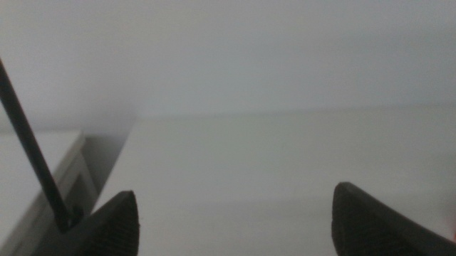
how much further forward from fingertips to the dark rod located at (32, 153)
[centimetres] 31.2 cm
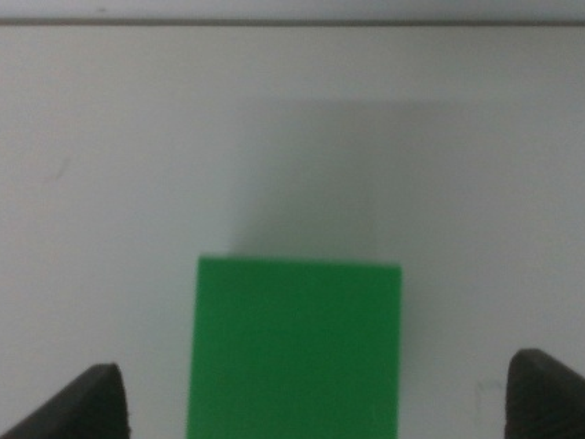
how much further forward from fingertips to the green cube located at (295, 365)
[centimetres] 3.0 cm
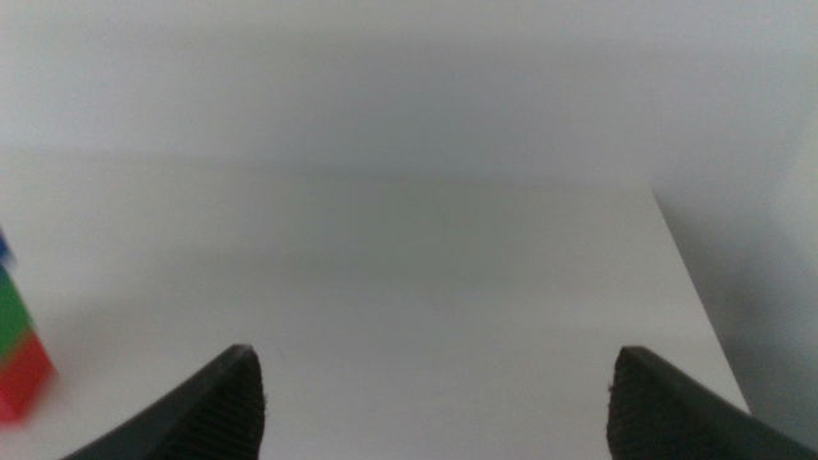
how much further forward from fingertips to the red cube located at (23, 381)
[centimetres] 22.9 cm
